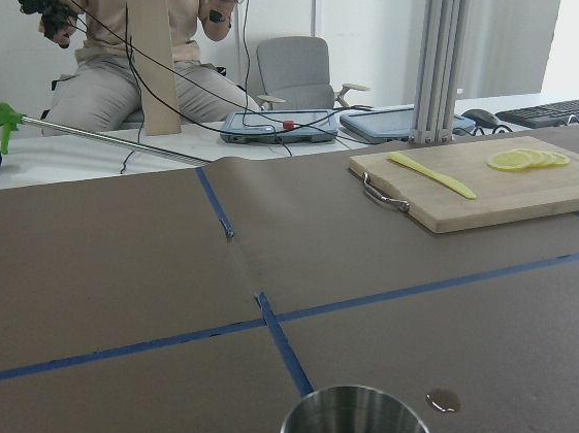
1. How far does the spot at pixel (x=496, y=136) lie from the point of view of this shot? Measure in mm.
855 mm.
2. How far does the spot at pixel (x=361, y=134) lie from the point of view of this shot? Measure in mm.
1216 mm.
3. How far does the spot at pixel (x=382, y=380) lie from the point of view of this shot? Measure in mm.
328 mm.
